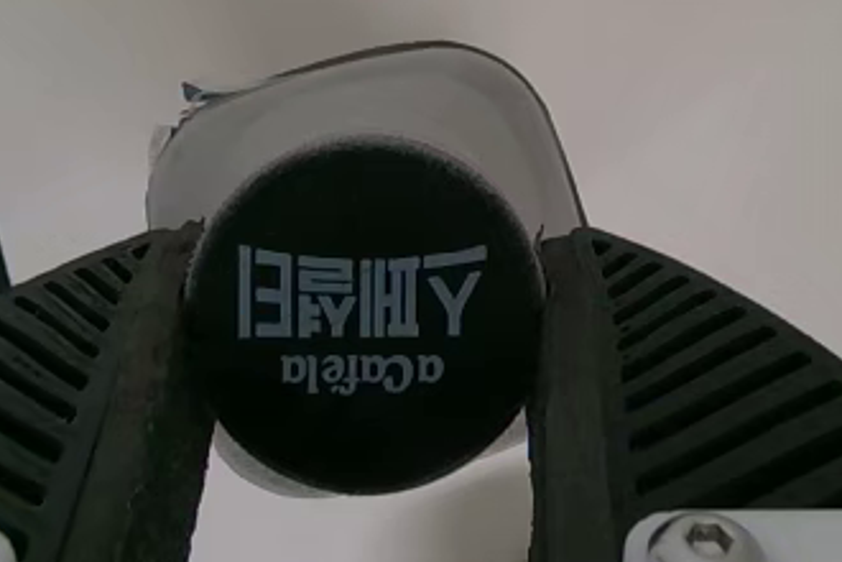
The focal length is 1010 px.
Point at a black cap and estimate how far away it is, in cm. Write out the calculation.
Position in the image: (368, 274)
Opposite edges: (187, 315), (537, 315)
Size in pixels = 537 − 187 = 350 px
Real size ≈ 3.7 cm
Depth = focal length × real size / size in pixels = 1010 × 3.7 / 350 = 10.7 cm
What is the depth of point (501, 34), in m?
0.290
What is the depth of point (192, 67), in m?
0.289
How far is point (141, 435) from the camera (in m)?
0.084
